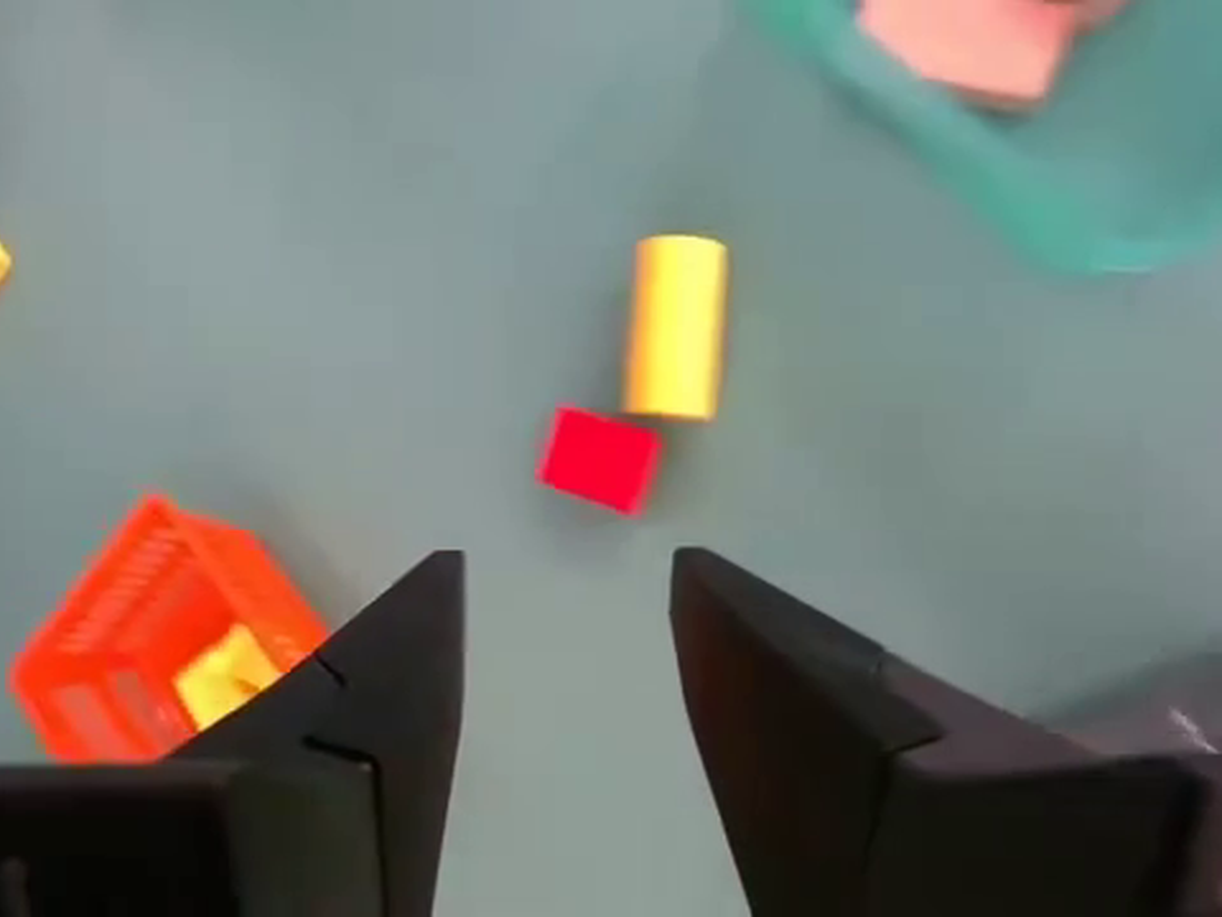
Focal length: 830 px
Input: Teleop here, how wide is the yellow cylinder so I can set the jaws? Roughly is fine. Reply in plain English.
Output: The span of the yellow cylinder from edge to edge is 3 centimetres.
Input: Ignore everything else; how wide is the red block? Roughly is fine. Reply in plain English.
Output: The width across the red block works out to 4 centimetres.
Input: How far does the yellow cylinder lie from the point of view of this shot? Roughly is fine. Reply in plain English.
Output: The yellow cylinder sits 28 centimetres from the camera.
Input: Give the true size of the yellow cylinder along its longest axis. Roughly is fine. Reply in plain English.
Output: The actual length of the yellow cylinder is close to 6 centimetres.
